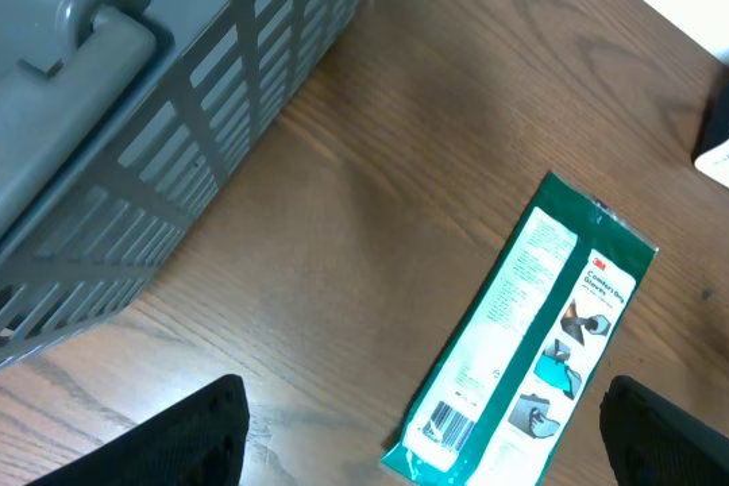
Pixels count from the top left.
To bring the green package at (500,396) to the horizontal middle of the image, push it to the left.
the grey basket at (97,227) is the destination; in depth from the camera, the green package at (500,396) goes closer
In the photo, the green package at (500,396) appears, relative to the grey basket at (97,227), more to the right.
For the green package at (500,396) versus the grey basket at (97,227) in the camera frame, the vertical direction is down.
